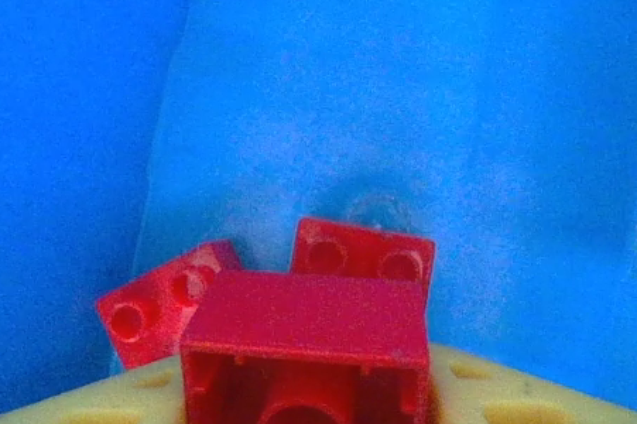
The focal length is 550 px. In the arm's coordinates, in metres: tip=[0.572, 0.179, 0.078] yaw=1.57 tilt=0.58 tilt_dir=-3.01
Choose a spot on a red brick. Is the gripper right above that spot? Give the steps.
Red brick: at (307, 369)
Going straight down, the gripper lands at: (311, 374)
Gap right in the picture ~ 0.001 m
Gap up in the picture ~ 0.005 m
Picture right, in the arm's axes = (cos(yaw), sin(yaw)) = (cos(1.57), sin(1.57)) = (0.001, 1.000)
Picture up, in the arm's axes = (-sin(yaw), cos(yaw)) = (-1.000, 0.001)
Move = gap right * picture right + gap up * picture up = 0.001 * (0.001, 1.000) + 0.005 * (-1.000, 0.001) = (-0.005, 0.001) m
Target = tip + move = (0.572, 0.179) + (-0.005, 0.001) = (0.567, 0.180) m
Length of the move = sqrt((-0.005)**2 + 0.001**2) = 0.005 m
Lined up (within 0.02 m)? 0.005 < 0.02, so yes
